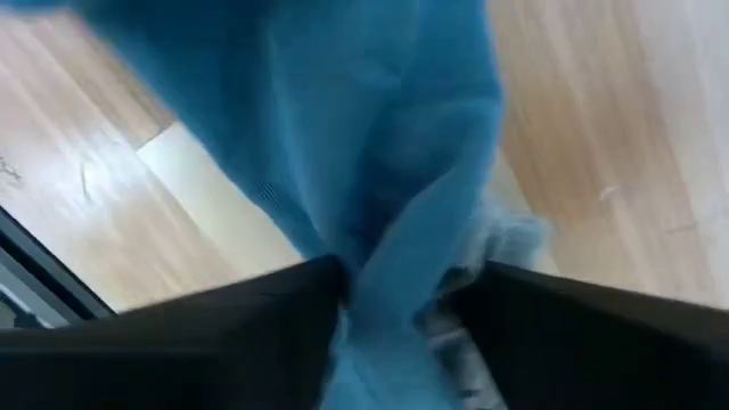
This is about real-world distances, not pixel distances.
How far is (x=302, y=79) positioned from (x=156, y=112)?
40 mm

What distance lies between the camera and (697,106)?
0.081 meters

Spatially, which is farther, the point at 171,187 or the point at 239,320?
the point at 171,187

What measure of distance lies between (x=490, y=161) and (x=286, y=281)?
2.12 inches

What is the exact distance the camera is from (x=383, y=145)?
92mm

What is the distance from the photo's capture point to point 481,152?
0.282 feet

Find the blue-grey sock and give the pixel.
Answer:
(398, 228)

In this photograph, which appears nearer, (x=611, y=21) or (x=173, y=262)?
(x=611, y=21)

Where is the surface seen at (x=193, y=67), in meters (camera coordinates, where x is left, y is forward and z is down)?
(0.043, 0.091, -0.035)

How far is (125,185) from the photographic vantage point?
0.105 metres

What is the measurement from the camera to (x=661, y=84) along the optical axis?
80 millimetres

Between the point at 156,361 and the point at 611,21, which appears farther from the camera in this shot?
the point at 611,21

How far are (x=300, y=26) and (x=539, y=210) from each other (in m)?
0.074

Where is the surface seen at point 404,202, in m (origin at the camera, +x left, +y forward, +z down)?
(-0.010, 0.094, -0.001)

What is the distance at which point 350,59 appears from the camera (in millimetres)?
86

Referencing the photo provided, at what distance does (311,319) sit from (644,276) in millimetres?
91

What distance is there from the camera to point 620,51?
0.255 feet

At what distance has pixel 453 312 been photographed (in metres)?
0.104
